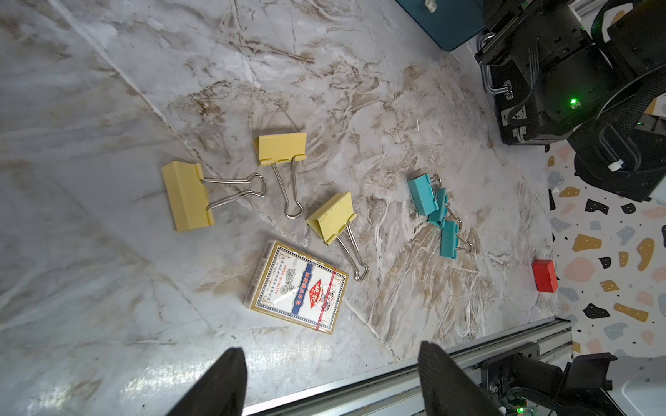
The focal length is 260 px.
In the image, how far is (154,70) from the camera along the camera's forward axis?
0.210m

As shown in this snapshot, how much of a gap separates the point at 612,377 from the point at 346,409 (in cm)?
36.4

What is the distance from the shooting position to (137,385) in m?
0.185

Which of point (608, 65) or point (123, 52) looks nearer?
point (123, 52)

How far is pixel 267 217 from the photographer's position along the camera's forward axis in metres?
0.249

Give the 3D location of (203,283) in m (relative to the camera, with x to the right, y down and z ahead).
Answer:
(-0.107, 0.059, 0.214)

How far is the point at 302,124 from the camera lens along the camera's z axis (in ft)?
0.917

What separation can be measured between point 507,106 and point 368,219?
1.326ft

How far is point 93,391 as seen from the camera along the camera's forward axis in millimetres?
172

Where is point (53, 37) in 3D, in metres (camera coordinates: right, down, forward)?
(-0.192, -0.111, 0.179)

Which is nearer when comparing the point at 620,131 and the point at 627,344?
the point at 620,131

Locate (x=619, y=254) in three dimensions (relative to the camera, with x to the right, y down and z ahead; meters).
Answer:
(0.637, 0.095, 0.573)

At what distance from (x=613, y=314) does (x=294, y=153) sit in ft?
2.578

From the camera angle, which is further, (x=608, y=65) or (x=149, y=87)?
(x=608, y=65)

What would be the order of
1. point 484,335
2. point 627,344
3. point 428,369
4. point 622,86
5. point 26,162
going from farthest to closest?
point 627,344 → point 484,335 → point 622,86 → point 26,162 → point 428,369

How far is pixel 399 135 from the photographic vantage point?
0.361 m

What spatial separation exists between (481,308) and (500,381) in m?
0.109

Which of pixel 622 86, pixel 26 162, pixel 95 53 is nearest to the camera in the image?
pixel 26 162

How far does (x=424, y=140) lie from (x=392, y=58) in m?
0.118

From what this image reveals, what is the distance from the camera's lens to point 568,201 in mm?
648

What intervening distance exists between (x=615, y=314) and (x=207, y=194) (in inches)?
33.47

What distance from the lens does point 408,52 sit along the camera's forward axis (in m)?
0.388

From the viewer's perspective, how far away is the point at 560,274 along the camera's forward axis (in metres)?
0.652
